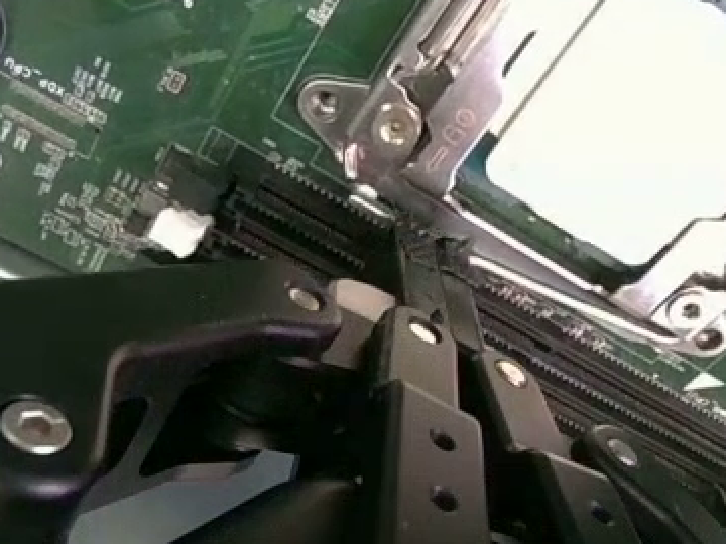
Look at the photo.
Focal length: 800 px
Seen from the camera, the thin locking lever at (599, 313) lies at a depth of 163 mm.
Seen from the camera, the cpu cover at (472, 101) lies at a depth of 138 mm.
Seen from the camera, the point at (541, 73) lies at a depth of 134 mm.
Seen from the camera, the point at (162, 67) lies at a depth of 146 mm.
Seen from the camera, the point at (245, 375) lies at a depth of 105 mm.
Seen from the camera, the point at (382, 196) lies at a depth of 155 mm.
